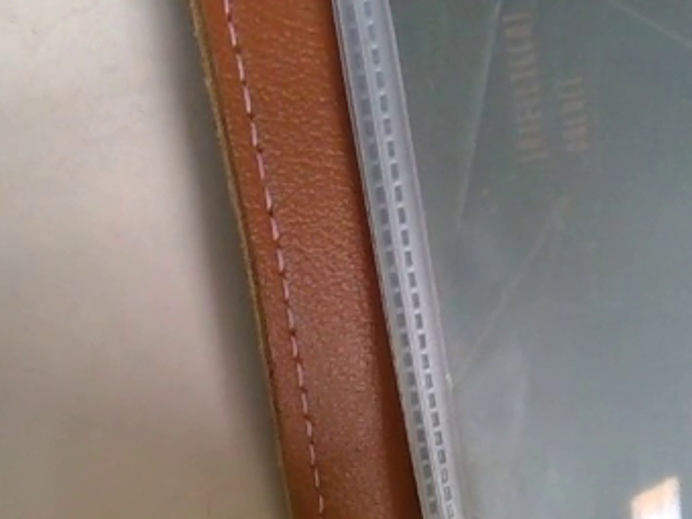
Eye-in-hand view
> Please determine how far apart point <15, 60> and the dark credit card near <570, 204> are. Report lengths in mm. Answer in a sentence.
As the crow flies, point <15, 60> to the dark credit card near <570, 204> is 57 millimetres.
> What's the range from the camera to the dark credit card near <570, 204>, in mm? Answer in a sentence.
The dark credit card near <570, 204> appears at a camera distance of 89 millimetres.
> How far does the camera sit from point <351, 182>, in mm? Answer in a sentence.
Point <351, 182> has a depth from the camera of 77 millimetres.
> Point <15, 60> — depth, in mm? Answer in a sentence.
The distance from the camera to point <15, 60> comes out to 68 millimetres.
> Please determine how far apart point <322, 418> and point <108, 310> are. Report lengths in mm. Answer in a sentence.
As the crow flies, point <322, 418> to point <108, 310> is 23 millimetres.
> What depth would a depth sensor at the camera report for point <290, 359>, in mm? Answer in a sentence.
The camera is separated from point <290, 359> by 76 millimetres.
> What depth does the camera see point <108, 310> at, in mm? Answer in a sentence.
From the lens, point <108, 310> is about 73 millimetres away.
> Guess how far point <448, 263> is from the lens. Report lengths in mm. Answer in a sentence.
Point <448, 263> has a depth from the camera of 81 millimetres.
